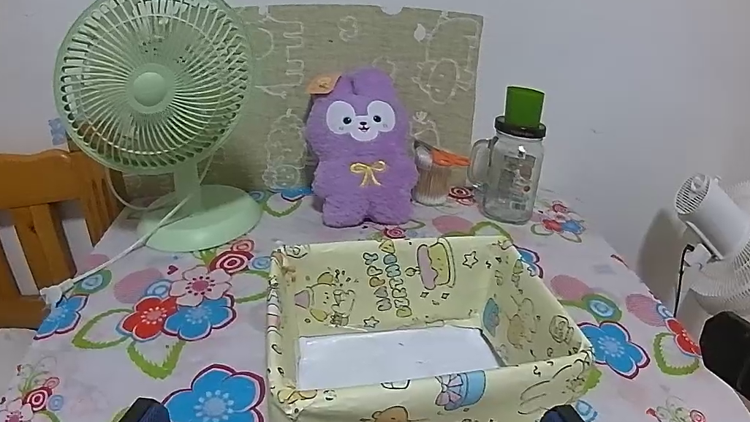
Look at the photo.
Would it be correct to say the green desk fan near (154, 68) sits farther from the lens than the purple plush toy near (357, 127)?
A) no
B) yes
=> A
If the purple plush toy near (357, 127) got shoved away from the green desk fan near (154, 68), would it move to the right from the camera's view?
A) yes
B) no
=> A
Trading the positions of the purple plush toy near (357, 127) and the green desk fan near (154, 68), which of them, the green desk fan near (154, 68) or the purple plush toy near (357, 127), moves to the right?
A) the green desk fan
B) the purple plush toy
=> A
